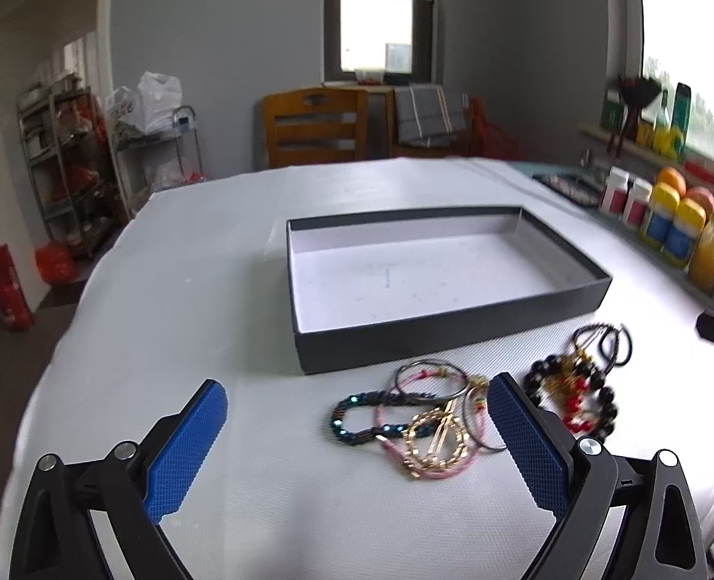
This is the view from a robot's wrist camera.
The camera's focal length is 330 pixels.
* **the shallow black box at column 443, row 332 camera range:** 9 inches
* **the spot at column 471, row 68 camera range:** 45 inches
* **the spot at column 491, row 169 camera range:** 25 inches
